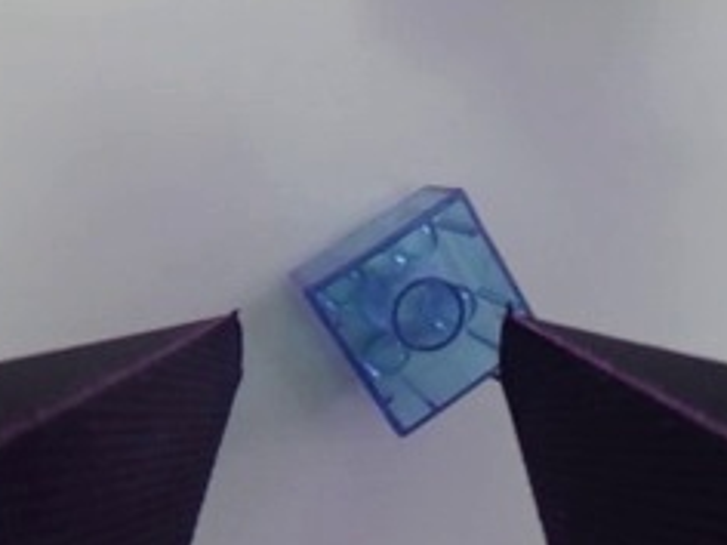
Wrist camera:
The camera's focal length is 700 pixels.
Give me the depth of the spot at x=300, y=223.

The spot at x=300, y=223 appears at a camera distance of 13.2 centimetres.

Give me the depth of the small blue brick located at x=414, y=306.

The small blue brick located at x=414, y=306 appears at a camera distance of 13.4 centimetres.

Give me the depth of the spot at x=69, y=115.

The spot at x=69, y=115 appears at a camera distance of 11.8 centimetres.

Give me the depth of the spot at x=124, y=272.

The spot at x=124, y=272 appears at a camera distance of 12.5 centimetres.

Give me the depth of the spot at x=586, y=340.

The spot at x=586, y=340 appears at a camera distance of 10.4 centimetres.

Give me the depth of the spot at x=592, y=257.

The spot at x=592, y=257 appears at a camera distance of 14.8 centimetres.

